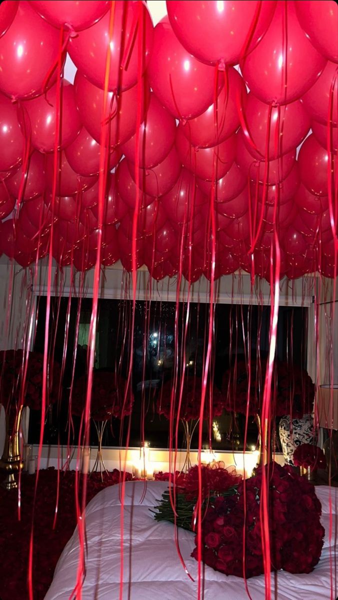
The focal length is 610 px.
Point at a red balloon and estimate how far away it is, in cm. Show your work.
Location: (179, 75)
Edge pixels: (156, 25), (197, 115)
Apparent span = √((197 - 156)² + (115 - 25)²) = 99 px
Physical span ≈ 29.2 cm
Distance = focal length × physical span / apparent span = 610 × 29.2 / 99 = 179.9 cm
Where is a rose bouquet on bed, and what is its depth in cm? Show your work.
Location: (246, 520)
Edge pixels: (157, 506), (324, 532)
Apparent span = √((324 - 157)² + (532 - 506)²) = 169 px
Physical span ≈ 59.2 cm
Distance = focal length × physical span / apparent span = 610 × 59.2 / 169 = 213.7 cm
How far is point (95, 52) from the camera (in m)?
1.64
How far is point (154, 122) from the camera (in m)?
2.11
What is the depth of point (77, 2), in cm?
141.2
